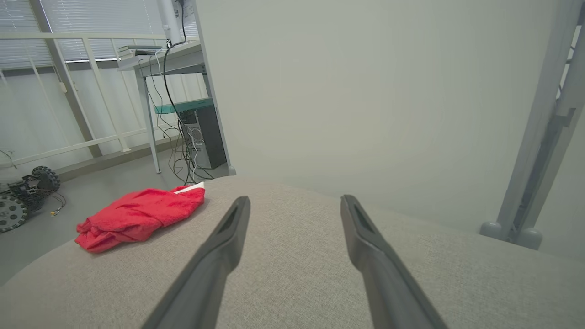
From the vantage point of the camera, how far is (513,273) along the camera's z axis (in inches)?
9.27

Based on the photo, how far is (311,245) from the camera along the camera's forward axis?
302mm

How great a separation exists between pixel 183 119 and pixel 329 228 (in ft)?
5.03

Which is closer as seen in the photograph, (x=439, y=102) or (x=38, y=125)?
(x=439, y=102)

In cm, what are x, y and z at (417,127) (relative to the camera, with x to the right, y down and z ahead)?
(30.6, -13.4, 54.0)

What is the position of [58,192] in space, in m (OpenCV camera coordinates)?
(-1.697, 0.072, 1.573)

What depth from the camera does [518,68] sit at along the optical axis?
39.9cm

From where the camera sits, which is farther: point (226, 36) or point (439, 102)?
point (226, 36)

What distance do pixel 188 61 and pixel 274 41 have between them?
55.0cm

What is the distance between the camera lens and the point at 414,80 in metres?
0.51

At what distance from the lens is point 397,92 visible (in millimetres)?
537

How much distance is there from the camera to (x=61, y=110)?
1.69m

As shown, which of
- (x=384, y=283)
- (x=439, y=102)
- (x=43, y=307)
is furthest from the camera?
(x=439, y=102)

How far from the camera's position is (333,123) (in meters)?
0.67

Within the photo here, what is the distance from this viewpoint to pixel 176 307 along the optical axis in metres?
0.06

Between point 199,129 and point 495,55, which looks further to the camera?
point 199,129

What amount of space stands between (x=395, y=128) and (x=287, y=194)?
33.4 cm

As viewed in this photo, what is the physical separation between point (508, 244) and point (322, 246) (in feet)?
0.84

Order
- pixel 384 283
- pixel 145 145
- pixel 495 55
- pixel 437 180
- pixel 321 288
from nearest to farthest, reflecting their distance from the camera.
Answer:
pixel 384 283 → pixel 321 288 → pixel 495 55 → pixel 437 180 → pixel 145 145

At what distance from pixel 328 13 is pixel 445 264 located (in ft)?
2.01

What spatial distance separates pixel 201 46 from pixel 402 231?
954 millimetres

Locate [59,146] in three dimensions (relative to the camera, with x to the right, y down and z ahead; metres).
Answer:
(-1.851, -0.289, 1.721)

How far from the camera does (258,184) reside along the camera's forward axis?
0.54 metres
